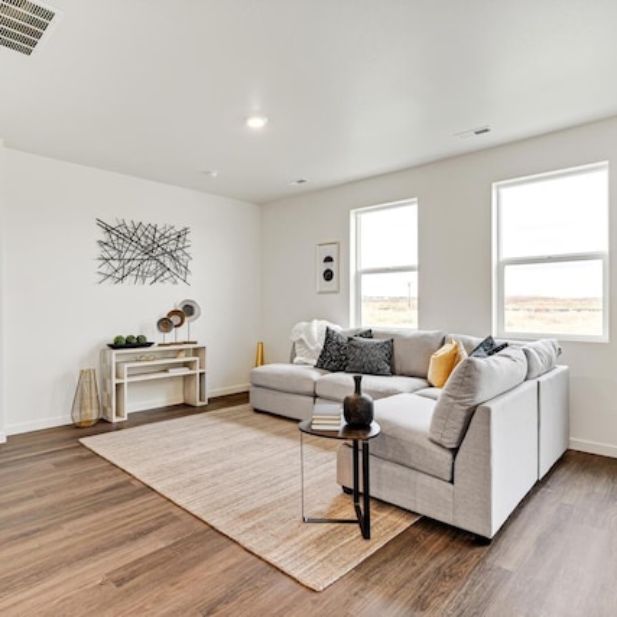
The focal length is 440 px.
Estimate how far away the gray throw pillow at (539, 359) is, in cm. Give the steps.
Opposite edges: (538, 339), (538, 377)
Actual size ≈ 25.4 cm
Apparent size = 377 − 339 = 38 px
Distance from the camera = focal length × actual size ÷ apparent size = 440 × 25.4 ÷ 38 = 294.1 cm
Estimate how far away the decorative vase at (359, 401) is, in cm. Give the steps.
Opposite edges: (356, 374), (359, 430)
Actual size ≈ 28.1 cm
Apparent size = √((359 − 356)² + (430 − 374)²) = 56 px
Distance from the camera = focal length × actual size ÷ apparent size = 440 × 28.1 ÷ 56 = 220.8 cm
